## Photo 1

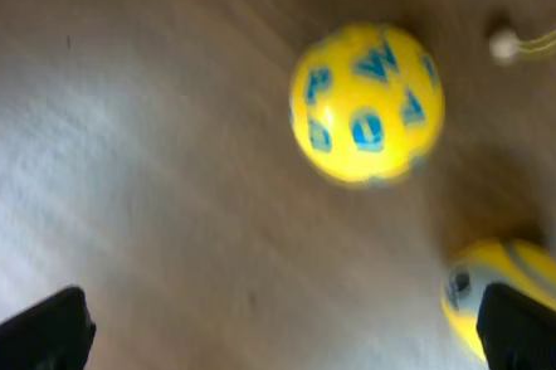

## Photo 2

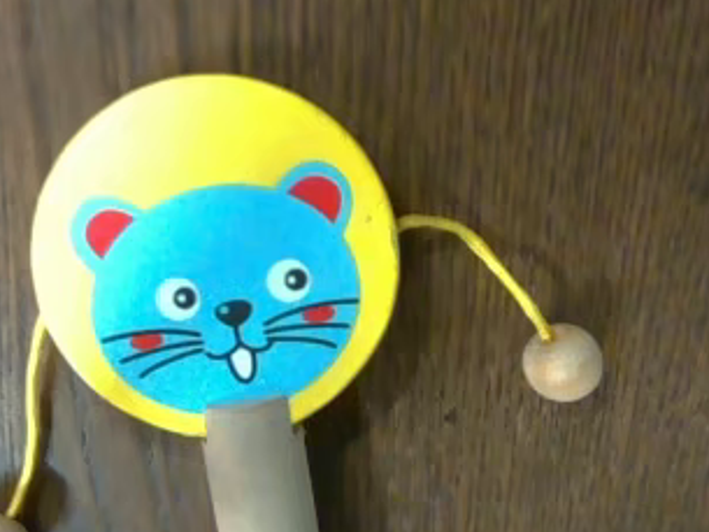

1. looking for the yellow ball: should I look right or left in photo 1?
right
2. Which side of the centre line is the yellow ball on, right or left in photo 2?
right
